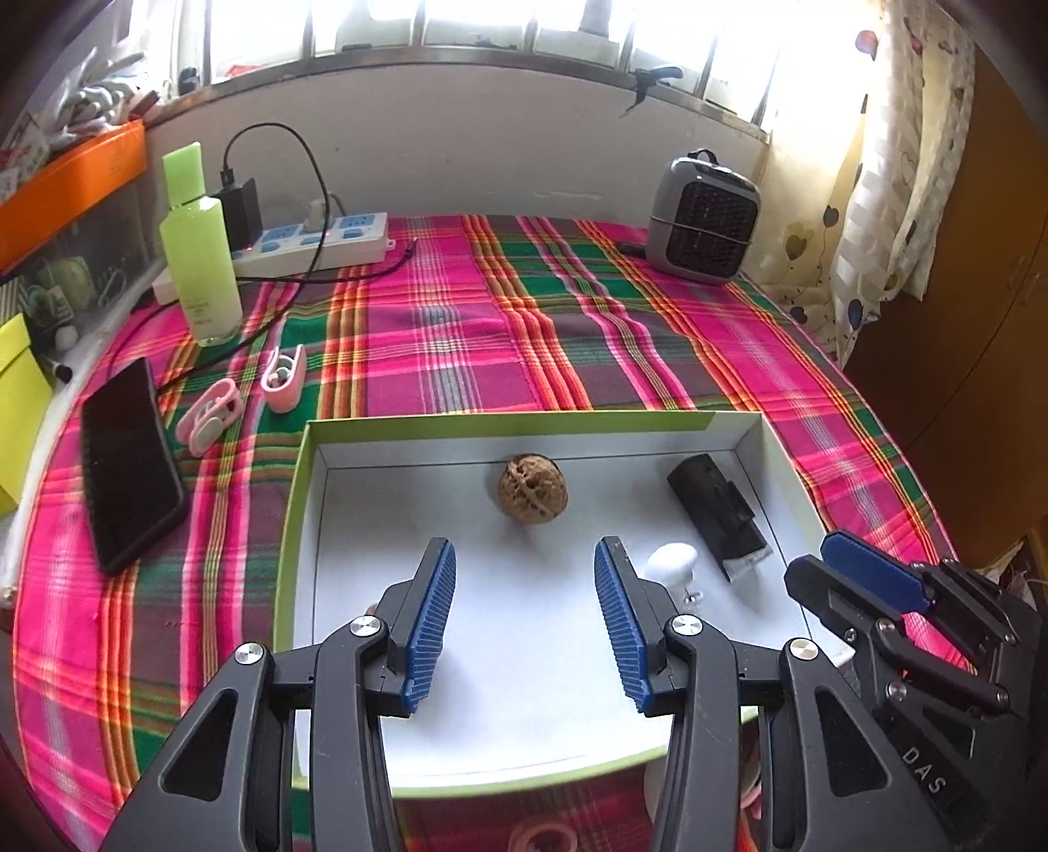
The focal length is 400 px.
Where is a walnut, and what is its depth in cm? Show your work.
Position in the image: (532, 489)
Opposite edges: (532, 453), (532, 525)
Apparent size = 525 - 453 = 72 px
Real size ≈ 3.1 cm
Distance from the camera = focal length · real size / apparent size = 400 · 3.1 / 72 = 17.2 cm
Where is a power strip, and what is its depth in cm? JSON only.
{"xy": [314, 239], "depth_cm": 29.9}
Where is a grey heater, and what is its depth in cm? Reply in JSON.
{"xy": [703, 219], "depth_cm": 33.0}
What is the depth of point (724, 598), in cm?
16.9
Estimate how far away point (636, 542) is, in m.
0.184
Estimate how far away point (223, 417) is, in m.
0.189
